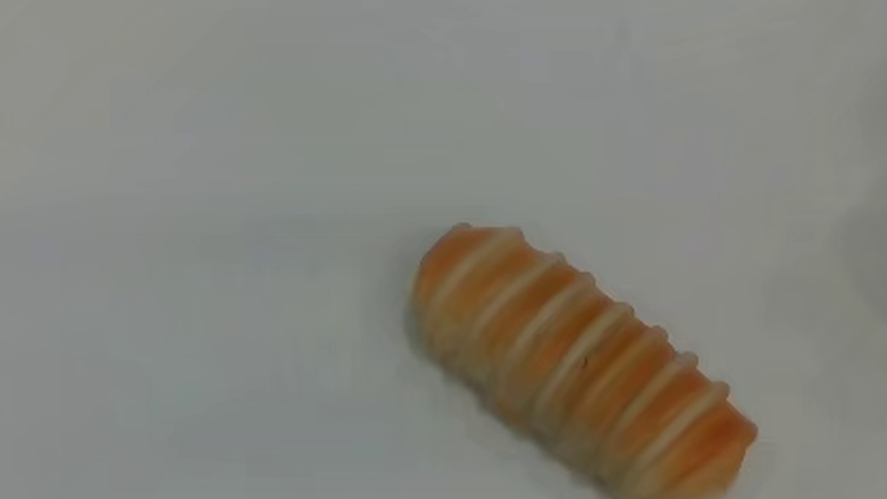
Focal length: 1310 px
What's the end-to-end length of the bread, in centimetres?
~14.5 centimetres
The bread — how wide is it in reality, in centimetres?
~6.1 centimetres
How far away from the viewer does the bread sit, in centimetres?
~49.2 centimetres
